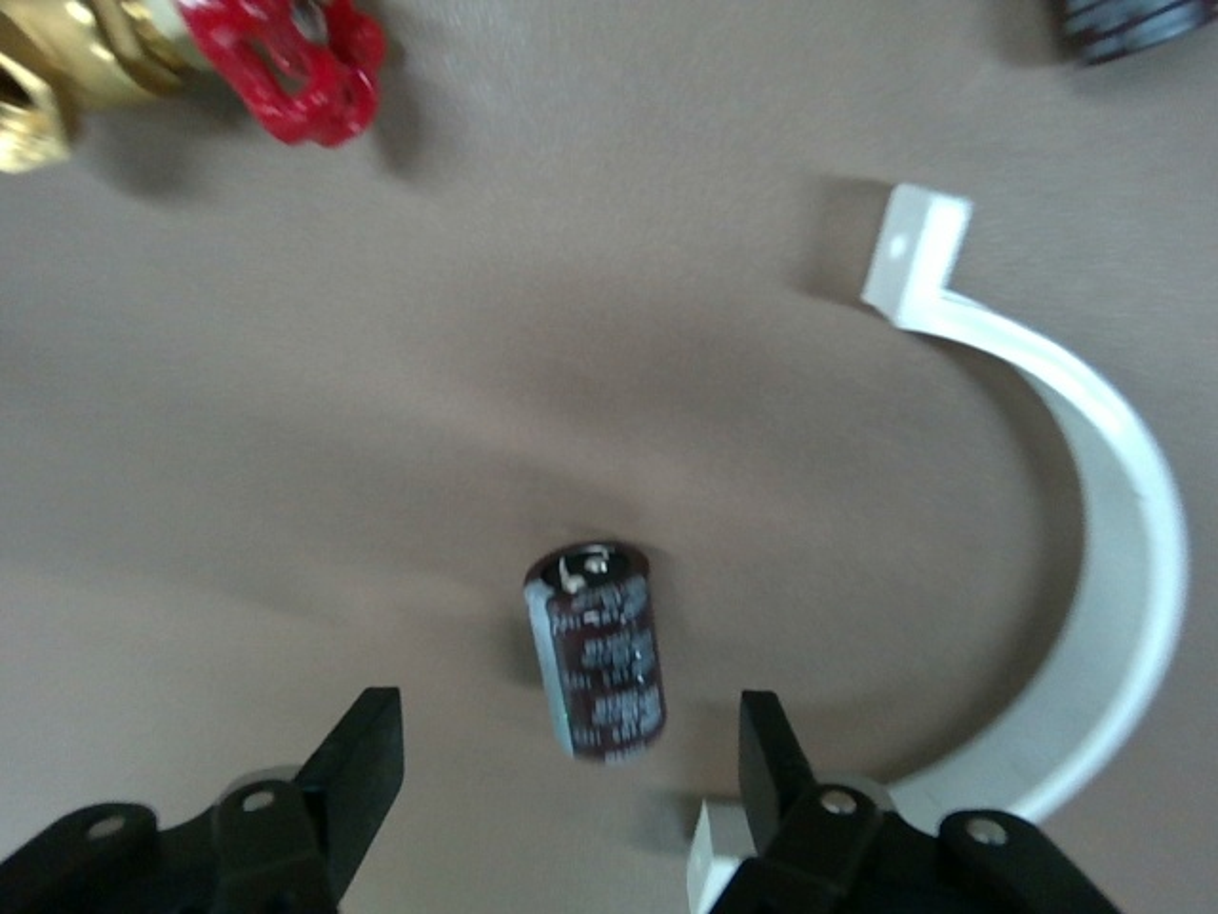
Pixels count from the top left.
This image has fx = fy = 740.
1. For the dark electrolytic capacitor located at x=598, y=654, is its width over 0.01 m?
yes
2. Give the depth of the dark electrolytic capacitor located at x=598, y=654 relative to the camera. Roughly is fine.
The depth is 17 cm.
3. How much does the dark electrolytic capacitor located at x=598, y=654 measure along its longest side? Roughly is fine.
I'd guess 5 cm.
